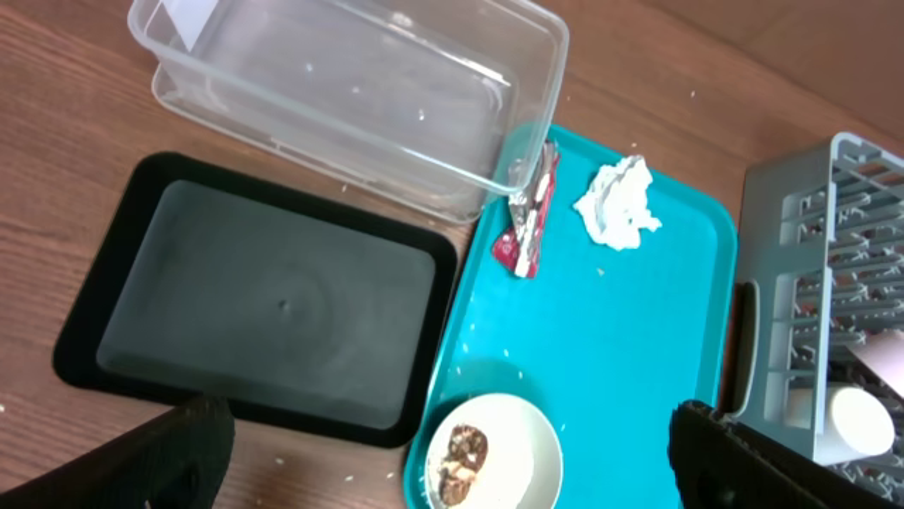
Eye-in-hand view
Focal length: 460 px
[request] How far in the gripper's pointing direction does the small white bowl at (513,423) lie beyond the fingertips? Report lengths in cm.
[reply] ~23 centimetres
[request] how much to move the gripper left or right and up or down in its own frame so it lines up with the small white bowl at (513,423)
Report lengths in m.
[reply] right: 0.05 metres / down: 0.24 metres
